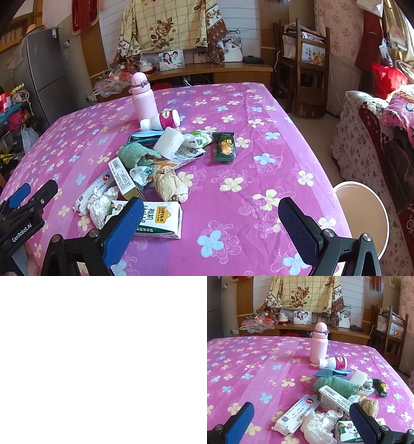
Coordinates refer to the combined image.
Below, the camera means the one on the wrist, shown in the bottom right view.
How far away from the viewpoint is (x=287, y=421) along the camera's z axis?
202 millimetres

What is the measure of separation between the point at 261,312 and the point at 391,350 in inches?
78.50

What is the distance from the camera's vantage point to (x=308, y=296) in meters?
1.415

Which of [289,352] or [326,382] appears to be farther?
[289,352]

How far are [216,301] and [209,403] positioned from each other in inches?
74.38

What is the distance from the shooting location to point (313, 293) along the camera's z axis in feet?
4.551

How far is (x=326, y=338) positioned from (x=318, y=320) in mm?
1328

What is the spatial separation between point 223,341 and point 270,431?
0.882 m

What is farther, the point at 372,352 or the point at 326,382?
the point at 372,352

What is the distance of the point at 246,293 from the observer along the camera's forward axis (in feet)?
4.652

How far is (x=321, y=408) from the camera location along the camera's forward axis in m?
0.265

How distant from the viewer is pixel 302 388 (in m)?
0.330

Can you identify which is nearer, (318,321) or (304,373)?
(304,373)

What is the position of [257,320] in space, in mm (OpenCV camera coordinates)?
(-698, -557, 1355)

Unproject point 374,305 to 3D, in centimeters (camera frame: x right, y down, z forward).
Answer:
(105.3, -91.0, 148.6)

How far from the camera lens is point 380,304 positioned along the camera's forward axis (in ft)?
4.774

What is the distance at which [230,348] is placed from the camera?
23.15 inches
